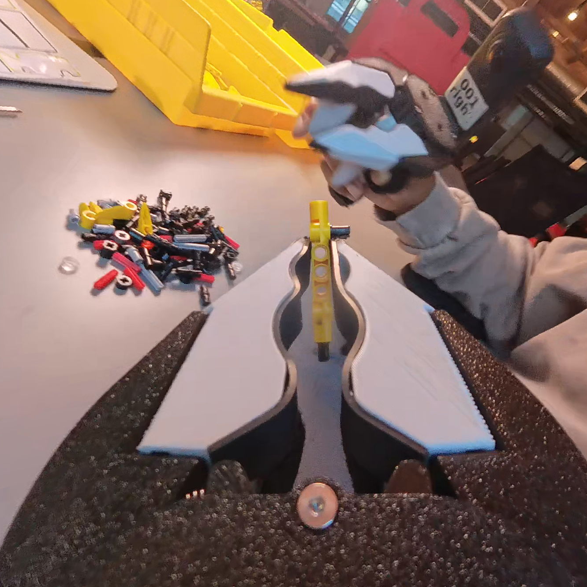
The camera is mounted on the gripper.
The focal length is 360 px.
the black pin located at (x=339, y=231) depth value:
14.2 centimetres
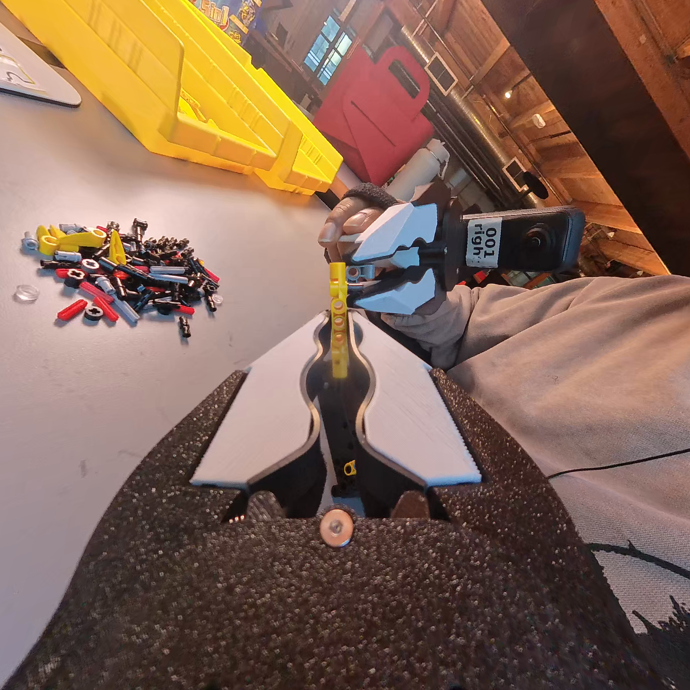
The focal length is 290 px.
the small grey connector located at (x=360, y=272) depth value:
15.4 centimetres
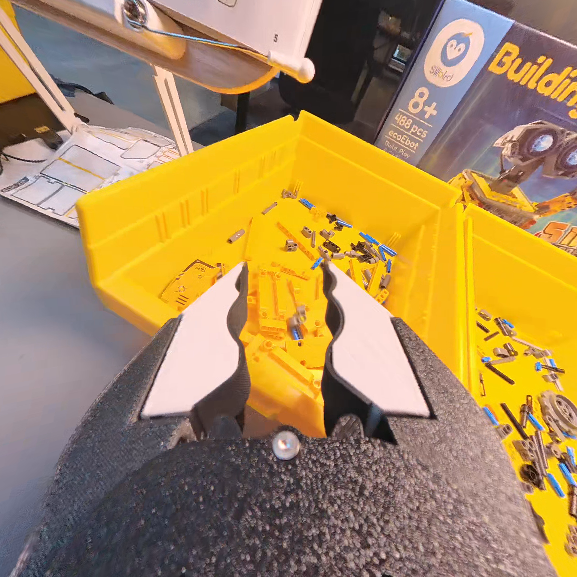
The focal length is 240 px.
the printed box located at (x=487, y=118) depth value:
23.3 centimetres
